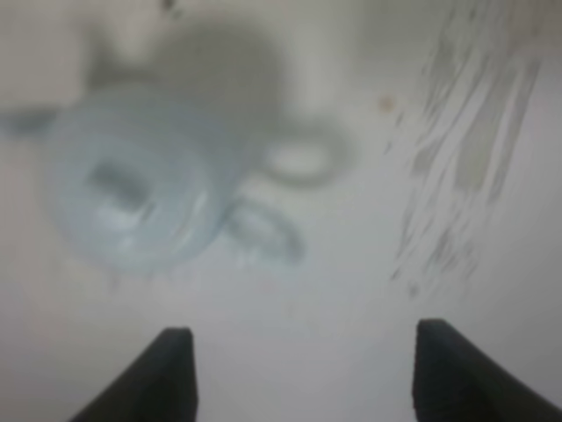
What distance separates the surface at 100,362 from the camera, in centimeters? 27.7 cm
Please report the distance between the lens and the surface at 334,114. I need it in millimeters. 239 mm
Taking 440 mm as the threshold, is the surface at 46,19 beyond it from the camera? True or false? false
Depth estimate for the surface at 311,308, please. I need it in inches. 10.4 in
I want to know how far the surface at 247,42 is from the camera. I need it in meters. 0.232 m
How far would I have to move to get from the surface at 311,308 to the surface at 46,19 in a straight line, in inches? 7.0 in
